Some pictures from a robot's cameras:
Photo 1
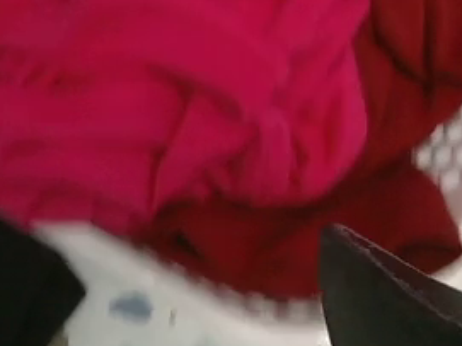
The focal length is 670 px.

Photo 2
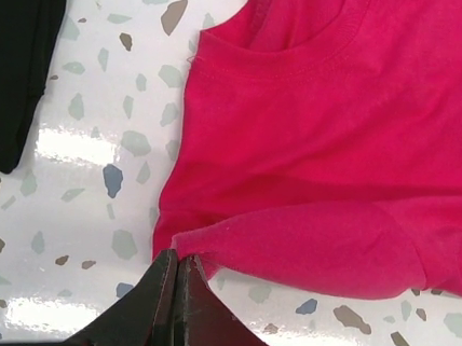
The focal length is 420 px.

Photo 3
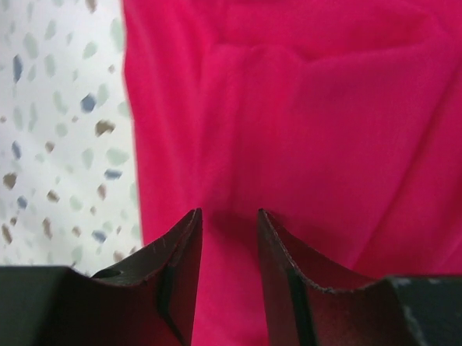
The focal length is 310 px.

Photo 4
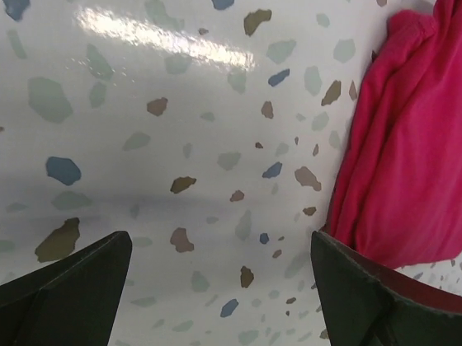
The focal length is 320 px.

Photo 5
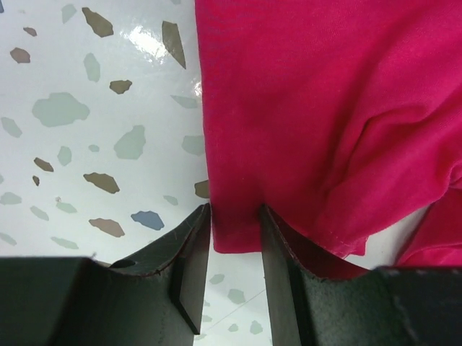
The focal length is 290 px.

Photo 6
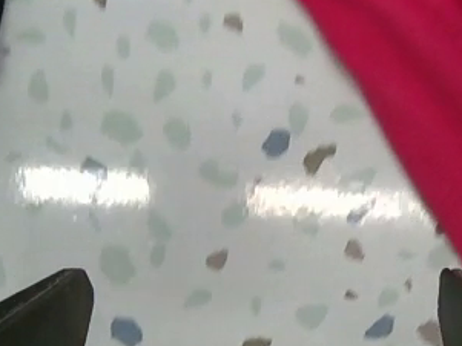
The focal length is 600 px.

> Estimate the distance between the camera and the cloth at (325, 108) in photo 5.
4.8in
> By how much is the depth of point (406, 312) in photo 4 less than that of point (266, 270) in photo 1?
6.9in
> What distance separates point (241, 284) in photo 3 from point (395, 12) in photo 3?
5.6in
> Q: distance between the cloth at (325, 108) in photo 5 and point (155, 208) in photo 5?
4.0in
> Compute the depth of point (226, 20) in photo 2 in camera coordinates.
11.3in
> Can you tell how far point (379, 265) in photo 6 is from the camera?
11.4in
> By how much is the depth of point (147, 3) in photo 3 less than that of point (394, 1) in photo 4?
1.8in
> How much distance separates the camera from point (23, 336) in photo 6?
4.5in
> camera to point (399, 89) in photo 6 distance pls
11.5in
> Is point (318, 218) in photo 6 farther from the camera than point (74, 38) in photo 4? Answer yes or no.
Yes
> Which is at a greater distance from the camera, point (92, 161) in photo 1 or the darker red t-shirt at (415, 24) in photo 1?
The darker red t-shirt at (415, 24) in photo 1
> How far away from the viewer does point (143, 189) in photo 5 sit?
5.9in
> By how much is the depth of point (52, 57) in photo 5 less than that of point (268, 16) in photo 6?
7.3in
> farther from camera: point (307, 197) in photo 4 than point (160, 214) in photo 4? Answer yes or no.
Yes
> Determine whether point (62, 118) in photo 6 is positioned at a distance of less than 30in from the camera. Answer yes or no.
Yes
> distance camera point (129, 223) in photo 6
11.4in
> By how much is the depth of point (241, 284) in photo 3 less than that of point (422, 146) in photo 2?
5.6in
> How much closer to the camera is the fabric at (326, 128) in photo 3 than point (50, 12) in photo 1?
3.9in
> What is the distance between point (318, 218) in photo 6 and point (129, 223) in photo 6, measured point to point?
3.6in
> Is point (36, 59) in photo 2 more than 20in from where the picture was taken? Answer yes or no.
No
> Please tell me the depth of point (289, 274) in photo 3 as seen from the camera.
2.9in
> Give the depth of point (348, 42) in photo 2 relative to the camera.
11.6in
